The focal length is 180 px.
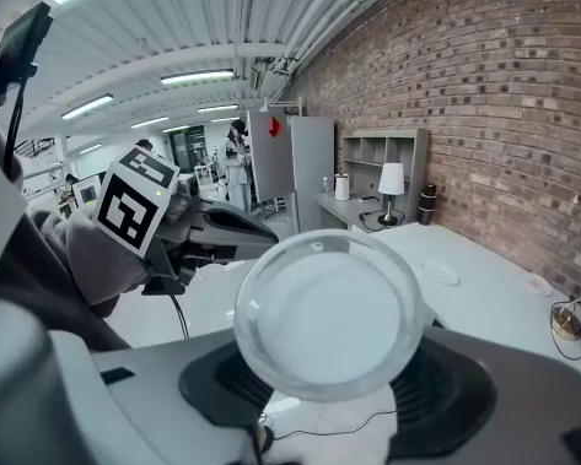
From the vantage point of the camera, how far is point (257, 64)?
2446 mm

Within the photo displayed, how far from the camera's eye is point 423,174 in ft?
3.065

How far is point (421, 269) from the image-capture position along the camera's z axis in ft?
2.015

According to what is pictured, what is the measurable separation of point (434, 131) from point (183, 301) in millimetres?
2335

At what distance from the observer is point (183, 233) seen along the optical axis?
18.2 cm

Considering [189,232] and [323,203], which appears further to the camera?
[323,203]

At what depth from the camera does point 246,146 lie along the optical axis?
7.277 ft

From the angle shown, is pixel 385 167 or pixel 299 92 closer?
pixel 385 167

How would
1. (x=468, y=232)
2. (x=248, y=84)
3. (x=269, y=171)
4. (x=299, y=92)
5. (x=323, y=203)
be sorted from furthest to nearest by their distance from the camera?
1. (x=248, y=84)
2. (x=299, y=92)
3. (x=269, y=171)
4. (x=323, y=203)
5. (x=468, y=232)

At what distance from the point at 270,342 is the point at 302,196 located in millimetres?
1996

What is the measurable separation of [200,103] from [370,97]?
4783mm

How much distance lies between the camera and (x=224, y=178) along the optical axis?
8.142ft

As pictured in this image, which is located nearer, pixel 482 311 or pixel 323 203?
pixel 482 311

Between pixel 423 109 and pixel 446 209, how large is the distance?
638 mm

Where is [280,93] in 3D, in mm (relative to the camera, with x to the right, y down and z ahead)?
(-323, -2948, 3492)

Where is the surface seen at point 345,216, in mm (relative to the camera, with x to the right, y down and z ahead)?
(364, -107, 1194)

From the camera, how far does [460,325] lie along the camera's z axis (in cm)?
37.2

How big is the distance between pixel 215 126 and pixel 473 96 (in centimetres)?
574.8

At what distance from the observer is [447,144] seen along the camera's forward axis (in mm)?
736

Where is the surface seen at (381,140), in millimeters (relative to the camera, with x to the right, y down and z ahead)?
(664, -710, 1210)

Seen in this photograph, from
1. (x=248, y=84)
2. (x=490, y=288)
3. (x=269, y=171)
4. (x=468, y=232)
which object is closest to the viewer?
(x=490, y=288)

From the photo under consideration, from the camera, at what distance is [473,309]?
395mm

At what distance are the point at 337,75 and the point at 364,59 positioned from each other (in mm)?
475
